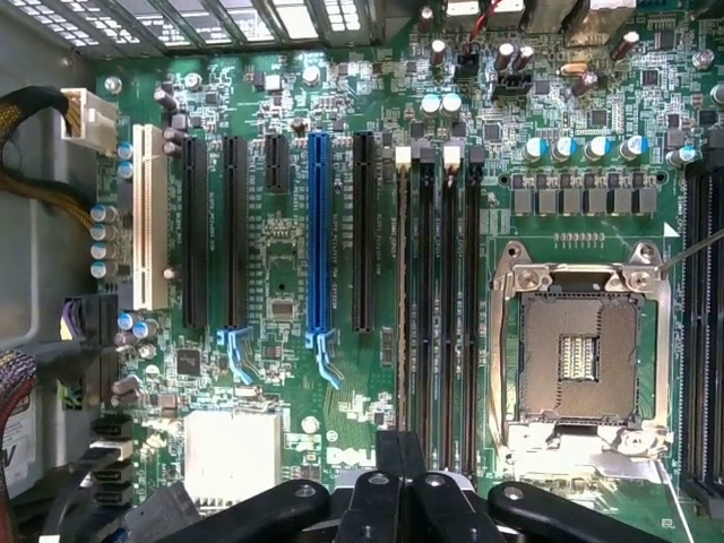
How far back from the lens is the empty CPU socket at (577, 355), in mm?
around 198 mm
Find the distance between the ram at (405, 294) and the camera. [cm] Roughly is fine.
around 21 cm
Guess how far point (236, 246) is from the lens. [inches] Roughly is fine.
around 8 in
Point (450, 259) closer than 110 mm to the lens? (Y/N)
N
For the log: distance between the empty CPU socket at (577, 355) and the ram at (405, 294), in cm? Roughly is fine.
around 8 cm
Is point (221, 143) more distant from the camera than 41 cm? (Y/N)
N
